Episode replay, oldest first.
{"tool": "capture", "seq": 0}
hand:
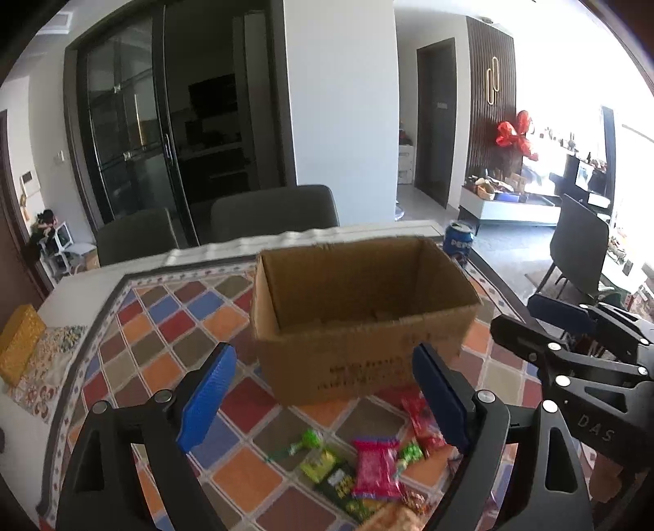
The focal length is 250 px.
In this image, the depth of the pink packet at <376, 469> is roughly 0.20 m.
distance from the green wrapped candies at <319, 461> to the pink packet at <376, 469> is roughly 0.06 m
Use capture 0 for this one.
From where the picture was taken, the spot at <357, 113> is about 1.11 m away.
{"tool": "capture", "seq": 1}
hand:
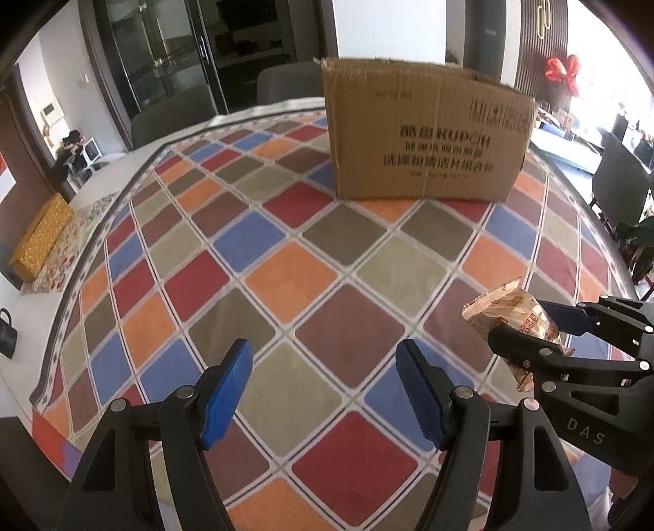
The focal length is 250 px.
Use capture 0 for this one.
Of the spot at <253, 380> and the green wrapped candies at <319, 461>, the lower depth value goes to the green wrapped candies at <319, 461>.
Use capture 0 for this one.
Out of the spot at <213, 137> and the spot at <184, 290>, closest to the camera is the spot at <184, 290>.
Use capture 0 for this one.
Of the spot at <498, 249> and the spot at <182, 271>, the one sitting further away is the spot at <498, 249>.
